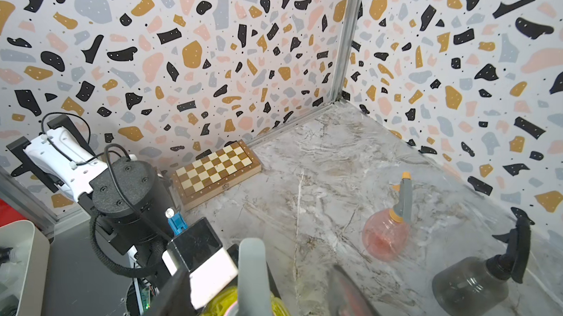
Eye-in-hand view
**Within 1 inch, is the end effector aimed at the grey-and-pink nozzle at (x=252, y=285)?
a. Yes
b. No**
a

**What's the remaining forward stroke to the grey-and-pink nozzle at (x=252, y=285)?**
0.006 meters.

